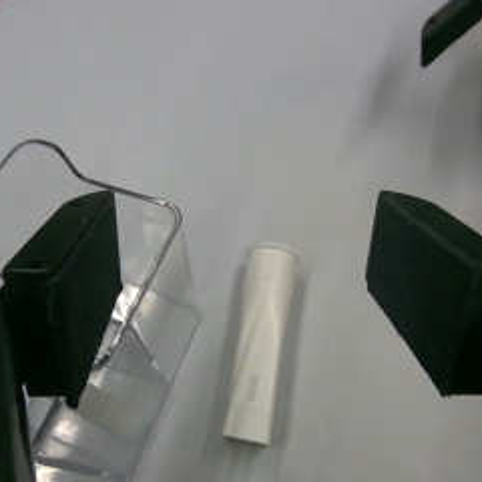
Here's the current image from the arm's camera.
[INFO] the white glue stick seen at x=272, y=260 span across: 0.7 inches
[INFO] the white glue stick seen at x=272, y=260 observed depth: 8.1 inches
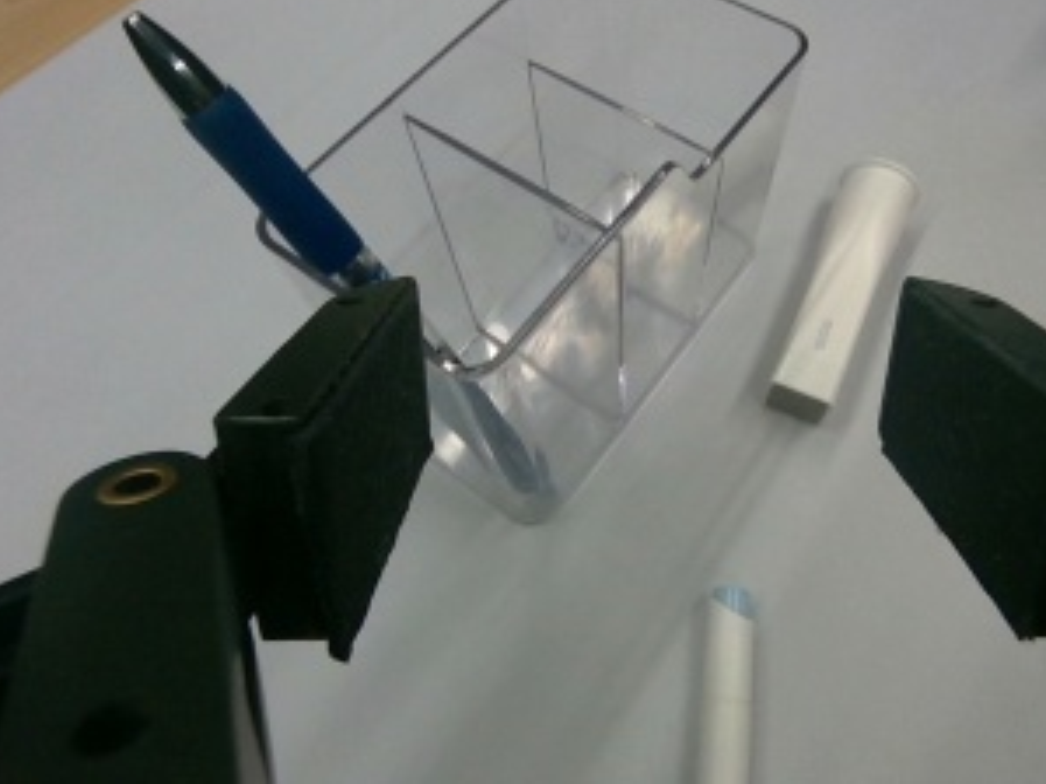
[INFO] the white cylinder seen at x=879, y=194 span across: 0.7 inches
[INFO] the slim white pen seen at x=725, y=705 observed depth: 7.4 inches
